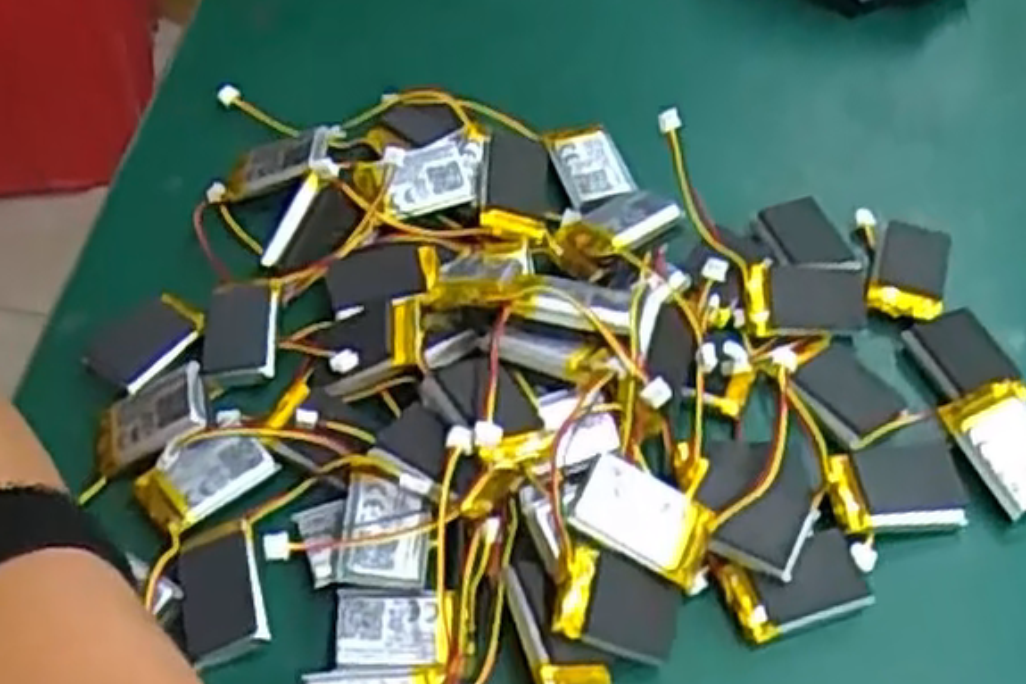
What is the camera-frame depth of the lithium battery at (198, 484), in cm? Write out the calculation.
Edges: (145, 512), (260, 439)
Actual size across the line of sight ≈ 3.4 cm
Size in pixels = √((260 - 145)² + (512 - 439)²) = 136 px
Focal length ≈ 1250 px
Depth = focal length · actual size / size in pixels = 1250 · 3.4 / 136 = 31.2 cm
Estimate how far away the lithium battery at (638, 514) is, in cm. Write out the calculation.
Edges: (572, 502), (704, 570)
Actual size across the line of sight ≈ 3.3 cm
Size in pixels = √((704 - 572)² + (570 - 502)²) = 148 px
Depth = focal length · actual size / size in pixels = 1250 · 3.3 / 148 = 27.9 cm
